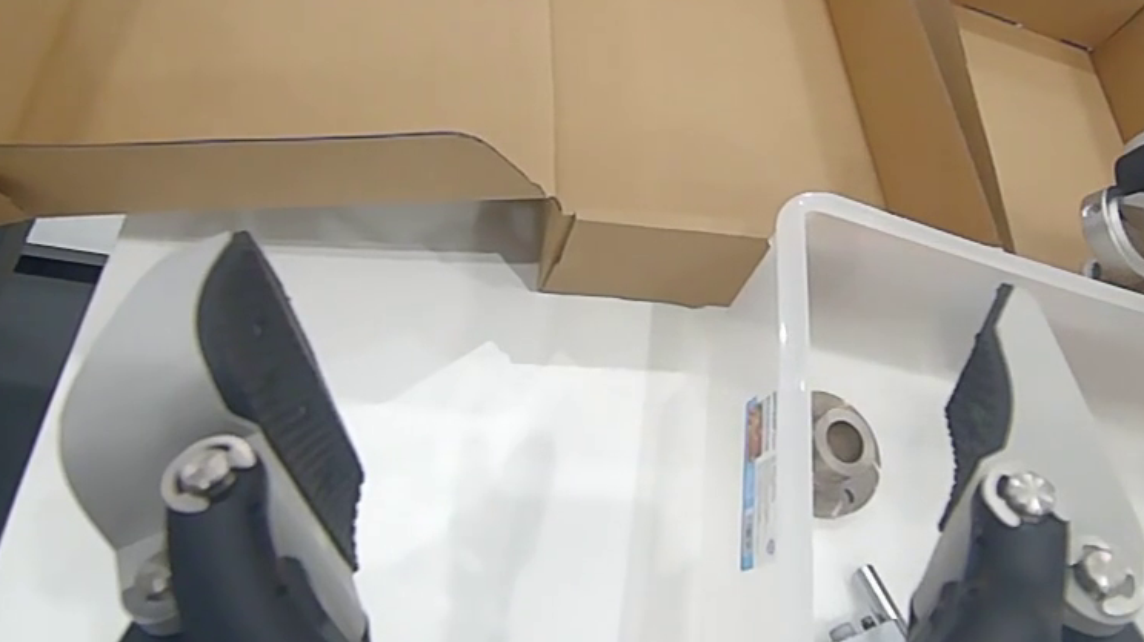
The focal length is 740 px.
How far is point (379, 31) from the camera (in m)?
0.322
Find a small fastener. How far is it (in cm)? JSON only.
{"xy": [867, 622], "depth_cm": 30.2}
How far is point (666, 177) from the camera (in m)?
0.389
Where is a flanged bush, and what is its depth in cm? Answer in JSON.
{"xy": [843, 458], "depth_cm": 32.8}
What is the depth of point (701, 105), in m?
0.419
